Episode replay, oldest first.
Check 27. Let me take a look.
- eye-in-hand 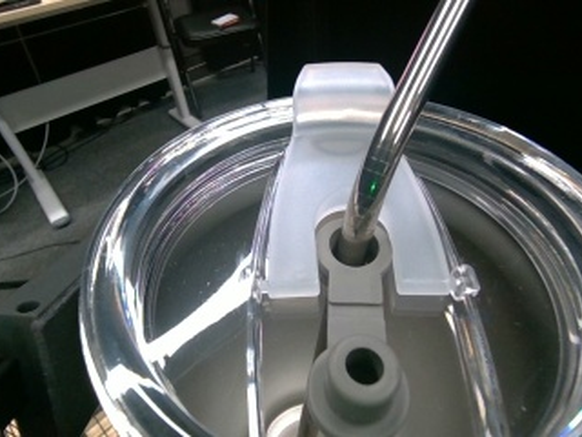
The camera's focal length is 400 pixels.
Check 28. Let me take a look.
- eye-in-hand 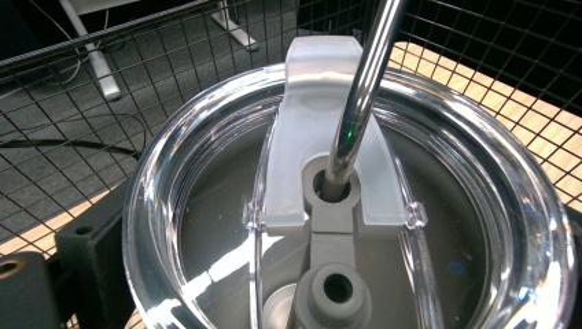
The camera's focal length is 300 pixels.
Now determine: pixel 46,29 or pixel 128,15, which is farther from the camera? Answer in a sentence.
Of pixel 46,29 and pixel 128,15, the one with the larger depth is pixel 128,15.
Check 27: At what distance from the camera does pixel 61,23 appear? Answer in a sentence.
Pixel 61,23 appears at a camera distance of 1.61 m.
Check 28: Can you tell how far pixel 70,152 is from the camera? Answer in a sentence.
Pixel 70,152 lies at roughly 1.17 m from the camera.
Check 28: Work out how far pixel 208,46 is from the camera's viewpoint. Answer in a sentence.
From where the picture was taken, pixel 208,46 is about 1.60 m away.
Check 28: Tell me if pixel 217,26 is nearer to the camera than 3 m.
Yes
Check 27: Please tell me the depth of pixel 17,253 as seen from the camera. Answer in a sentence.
In camera coordinates, pixel 17,253 has a depth of 1.44 m.
